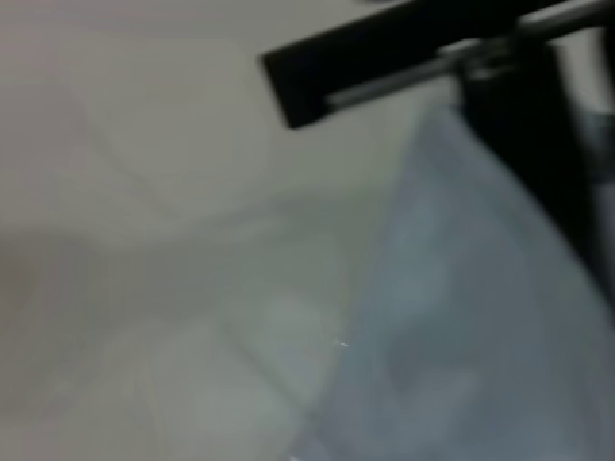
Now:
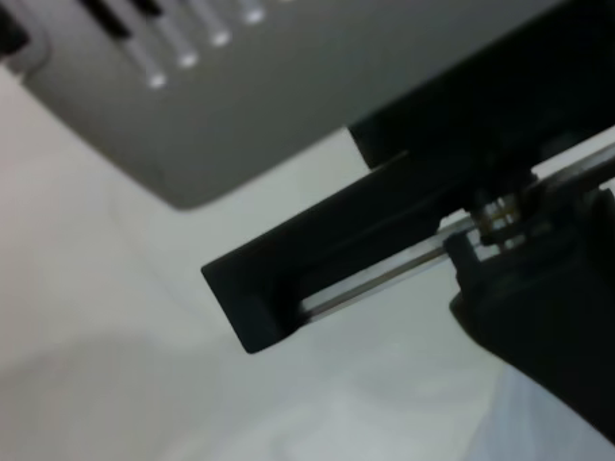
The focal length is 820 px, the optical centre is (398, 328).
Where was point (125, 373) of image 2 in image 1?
[78, 286]
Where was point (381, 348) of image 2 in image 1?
[332, 289]
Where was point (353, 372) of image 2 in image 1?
[304, 308]
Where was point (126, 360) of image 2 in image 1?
[79, 273]
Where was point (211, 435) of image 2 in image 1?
[164, 352]
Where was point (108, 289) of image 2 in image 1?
[63, 204]
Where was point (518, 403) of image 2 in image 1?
[451, 349]
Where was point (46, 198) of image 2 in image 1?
out of view
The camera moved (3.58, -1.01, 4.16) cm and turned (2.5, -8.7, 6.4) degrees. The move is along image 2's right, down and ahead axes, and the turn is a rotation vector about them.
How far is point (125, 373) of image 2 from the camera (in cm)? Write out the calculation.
In image 1: (78, 286)
Lens distortion: small
Corrected for the turn = (78, 286) rotated by (-2.5, 8.7, -6.4) degrees = (214, 350)
Parallax in x = 214 − 125 = 89 px
Pixels from centre = 214 − 398 = -184 px
Depth = (focal length × move right − pixels from centre × move ahead) ÷ parallax = (820 × 3.58 − (-184) × 4.16) ÷ 89 = (2935.6 − (-765.44)) ÷ 89 = 3701.04 ÷ 89 = 41.6 cm
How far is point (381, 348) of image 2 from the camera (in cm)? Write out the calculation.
In image 1: (332, 289)
Lens distortion: small
Corrected for the turn = (332, 289) rotated by (-2.5, 8.7, -6.4) degrees = (455, 325)
Parallax in x = 455 − 381 = 74 px
Pixels from centre = 455 − 398 = 57 px
Depth = (focal length × move right − pixels from centre × move ahead) ÷ parallax = (820 × 3.58 − 57 × 4.16) ÷ 74 = (2935.6 − 237.12) ÷ 74 = 2698.48 ÷ 74 = 36.5 cm
